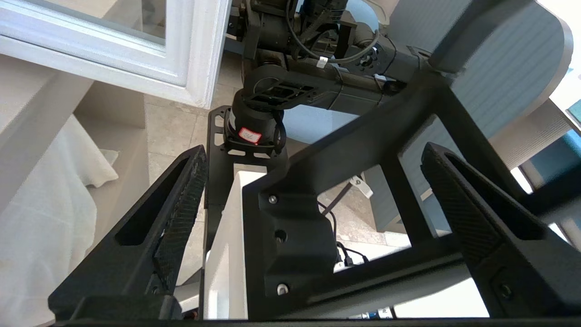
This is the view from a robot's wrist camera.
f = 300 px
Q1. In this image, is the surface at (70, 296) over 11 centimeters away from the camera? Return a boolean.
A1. false

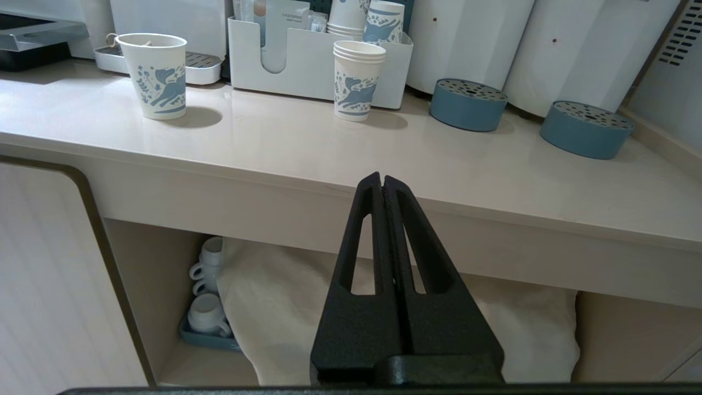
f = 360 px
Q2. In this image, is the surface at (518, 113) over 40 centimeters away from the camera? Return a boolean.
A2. true

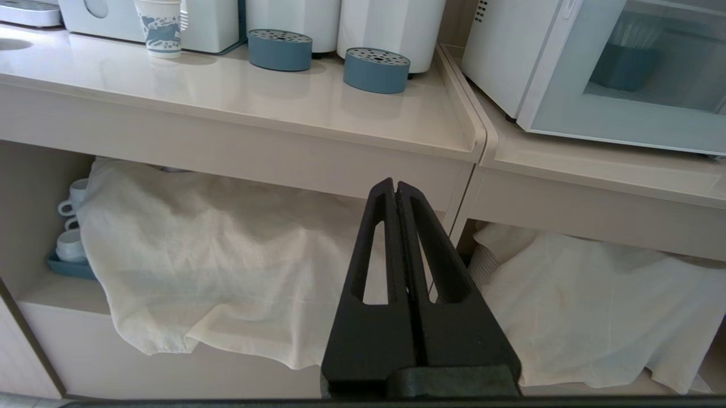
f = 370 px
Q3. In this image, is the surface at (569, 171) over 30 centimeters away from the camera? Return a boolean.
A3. true

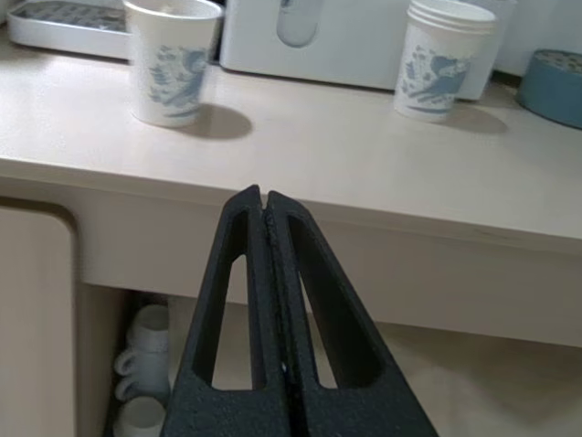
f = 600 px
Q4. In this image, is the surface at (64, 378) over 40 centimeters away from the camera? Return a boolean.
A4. true

